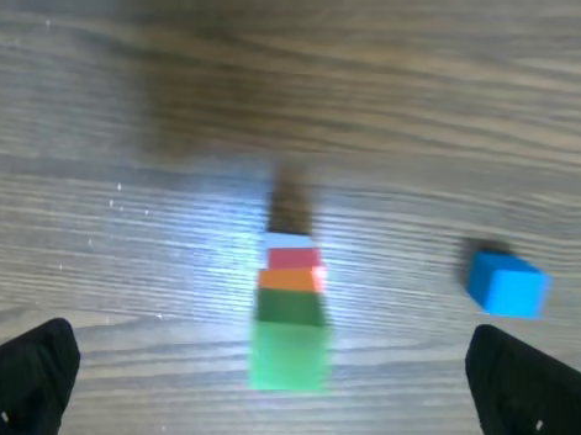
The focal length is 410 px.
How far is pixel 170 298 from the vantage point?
240mm

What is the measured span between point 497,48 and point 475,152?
53mm

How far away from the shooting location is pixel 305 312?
13.8cm

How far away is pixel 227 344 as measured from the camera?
9.77 inches

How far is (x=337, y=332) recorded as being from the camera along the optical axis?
249 mm

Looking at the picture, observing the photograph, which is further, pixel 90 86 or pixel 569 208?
pixel 569 208

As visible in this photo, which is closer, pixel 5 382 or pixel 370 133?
pixel 5 382

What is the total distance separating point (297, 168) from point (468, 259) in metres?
0.113

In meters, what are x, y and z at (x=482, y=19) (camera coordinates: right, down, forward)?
(0.098, -0.101, 0.211)

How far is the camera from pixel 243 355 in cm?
25.1

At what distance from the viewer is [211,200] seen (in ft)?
0.743

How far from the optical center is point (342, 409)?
0.863ft

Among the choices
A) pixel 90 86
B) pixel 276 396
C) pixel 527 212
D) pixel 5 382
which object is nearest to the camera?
pixel 5 382

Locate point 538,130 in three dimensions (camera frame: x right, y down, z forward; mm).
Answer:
(134, -47, 224)

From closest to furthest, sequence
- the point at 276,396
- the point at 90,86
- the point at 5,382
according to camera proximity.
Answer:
the point at 5,382
the point at 90,86
the point at 276,396

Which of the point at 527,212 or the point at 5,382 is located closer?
the point at 5,382

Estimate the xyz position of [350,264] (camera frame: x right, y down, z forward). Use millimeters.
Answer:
(35, 28, 239)

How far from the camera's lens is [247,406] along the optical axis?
0.260 m

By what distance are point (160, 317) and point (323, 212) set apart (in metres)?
0.118

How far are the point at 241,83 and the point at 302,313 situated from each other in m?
0.131

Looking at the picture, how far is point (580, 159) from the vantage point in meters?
0.229

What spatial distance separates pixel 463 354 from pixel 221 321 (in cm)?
15.2
